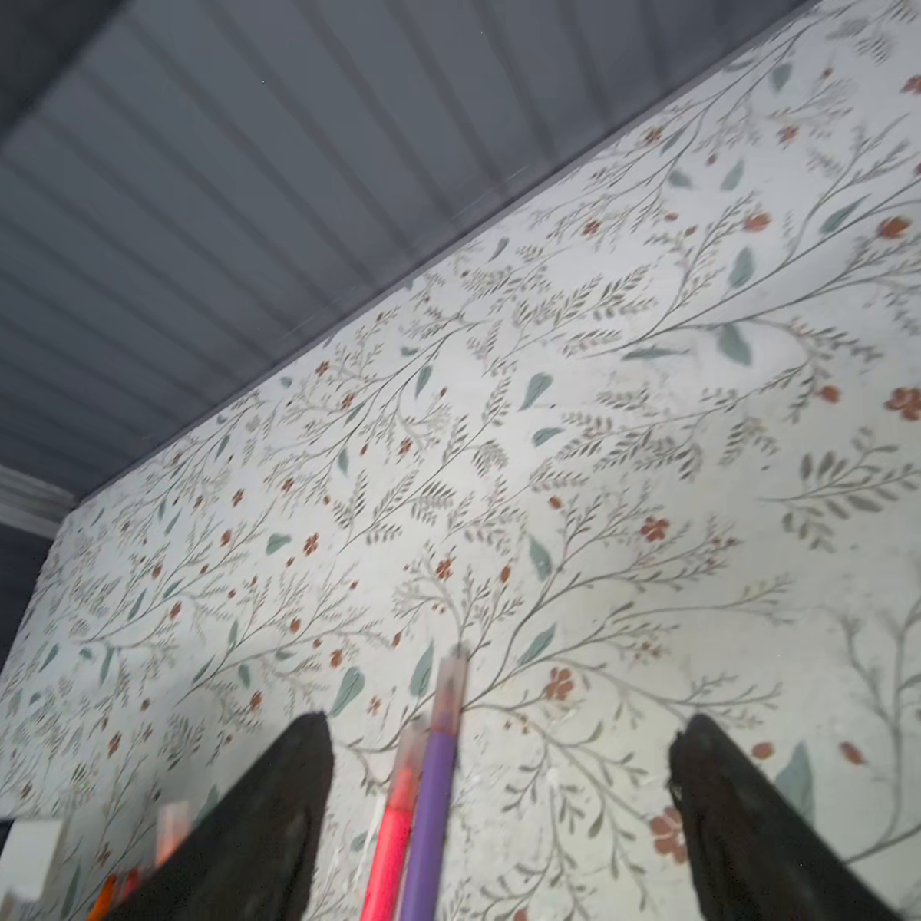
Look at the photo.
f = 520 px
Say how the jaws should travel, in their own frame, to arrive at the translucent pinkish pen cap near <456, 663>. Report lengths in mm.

You'd move 24 millimetres left, 143 millimetres down and 146 millimetres forward.

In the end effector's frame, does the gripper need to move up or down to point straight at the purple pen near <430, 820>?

In the end effector's frame, the vertical direction toward the purple pen near <430, 820> is down.

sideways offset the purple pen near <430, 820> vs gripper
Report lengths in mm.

It comes to 34 millimetres left.

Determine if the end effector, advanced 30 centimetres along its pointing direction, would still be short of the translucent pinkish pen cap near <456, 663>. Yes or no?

no

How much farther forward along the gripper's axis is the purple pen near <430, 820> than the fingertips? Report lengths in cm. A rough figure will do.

Something like 9 centimetres.

